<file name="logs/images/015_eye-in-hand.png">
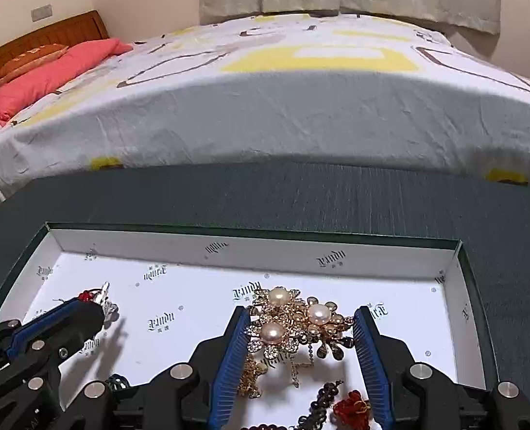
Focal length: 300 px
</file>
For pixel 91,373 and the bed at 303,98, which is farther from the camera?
the bed at 303,98
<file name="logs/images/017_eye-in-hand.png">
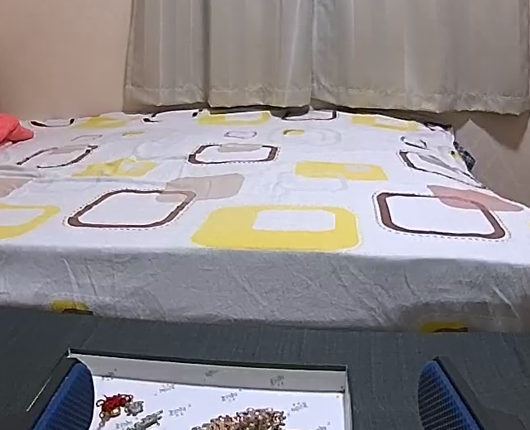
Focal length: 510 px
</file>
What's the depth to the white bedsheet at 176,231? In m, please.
0.825 m
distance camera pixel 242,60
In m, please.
1.955 m
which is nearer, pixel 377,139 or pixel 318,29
pixel 377,139
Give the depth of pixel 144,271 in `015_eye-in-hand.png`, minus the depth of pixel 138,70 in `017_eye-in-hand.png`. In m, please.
-1.849 m
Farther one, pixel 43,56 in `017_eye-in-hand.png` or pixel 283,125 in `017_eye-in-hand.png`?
pixel 43,56 in `017_eye-in-hand.png`
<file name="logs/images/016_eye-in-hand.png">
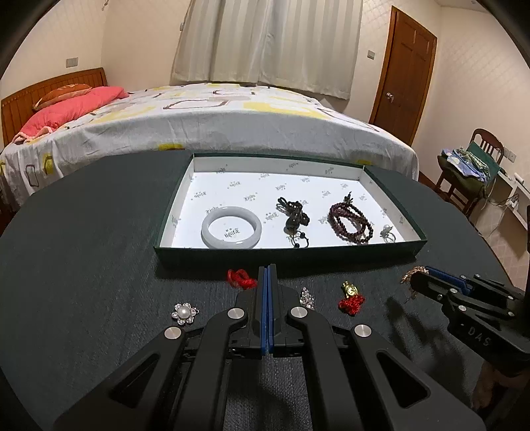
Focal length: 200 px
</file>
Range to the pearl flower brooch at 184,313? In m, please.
0.146 m
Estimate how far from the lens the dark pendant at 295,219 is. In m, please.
0.241 m
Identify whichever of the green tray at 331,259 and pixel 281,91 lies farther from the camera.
pixel 281,91
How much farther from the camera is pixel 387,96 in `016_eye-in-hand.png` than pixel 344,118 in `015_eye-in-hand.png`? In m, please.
1.303 m
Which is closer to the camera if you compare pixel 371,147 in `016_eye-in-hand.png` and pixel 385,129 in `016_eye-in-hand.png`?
pixel 371,147 in `016_eye-in-hand.png`
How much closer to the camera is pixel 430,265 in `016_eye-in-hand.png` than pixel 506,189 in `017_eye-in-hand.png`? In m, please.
1.826 m
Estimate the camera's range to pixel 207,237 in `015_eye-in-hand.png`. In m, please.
0.185 m
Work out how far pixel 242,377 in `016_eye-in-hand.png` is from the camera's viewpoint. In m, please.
0.118 m
